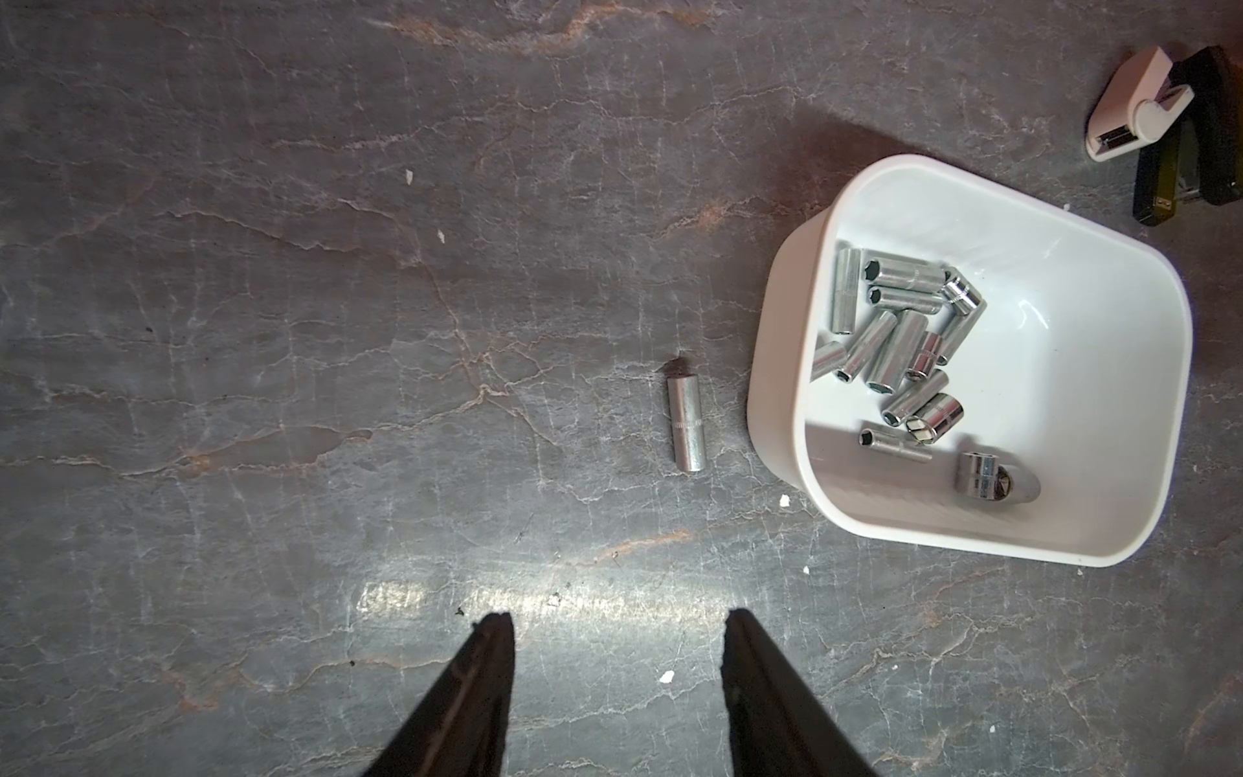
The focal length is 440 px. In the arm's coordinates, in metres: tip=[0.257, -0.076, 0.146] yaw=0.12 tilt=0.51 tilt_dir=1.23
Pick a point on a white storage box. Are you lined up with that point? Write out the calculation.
White storage box: pixel (1068, 368)
Where the gripper would land: (554, 484)
Offset right in the picture ≈ 0.341 m
Offset up in the picture ≈ 0.058 m
Picture right, in the arm's axes = (cos(yaw), sin(yaw)) = (cos(0.12), sin(0.12)) = (0.993, 0.120)
Picture up, in the arm's axes = (-sin(yaw), cos(yaw)) = (-0.120, 0.993)
Move = offset right × picture right + offset up × picture up = 0.341 × (0.993, 0.120) + 0.058 × (-0.120, 0.993) = (0.332, 0.099) m
Target = tip + move = (0.257, -0.076) + (0.332, 0.099) = (0.589, 0.023) m
Distance to move = √(0.332² + 0.099²) = 0.346 m
Lined up (within 0.02 m)? 0.346 ≥ 0.02, so no
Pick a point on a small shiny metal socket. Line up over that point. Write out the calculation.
Small shiny metal socket: pixel (869, 341)
Where the gripper would land: (554, 484)
Offset right in the picture ≈ 0.188 m
Offset up in the picture ≈ 0.072 m
Picture right, in the arm's axes = (cos(yaw), sin(yaw)) = (cos(0.12), sin(0.12)) = (0.993, 0.120)
Picture up, in the arm's axes = (-sin(yaw), cos(yaw)) = (-0.120, 0.993)
Move = offset right × picture right + offset up × picture up = 0.188 × (0.993, 0.120) + 0.072 × (-0.120, 0.993) = (0.178, 0.094) m
Target = tip + move = (0.257, -0.076) + (0.178, 0.094) = (0.435, 0.018) m
Distance to move = √(0.178² + 0.094²) = 0.201 m
Lined up to begin with (within 0.02 m)? 0.201 ≥ 0.02, so no
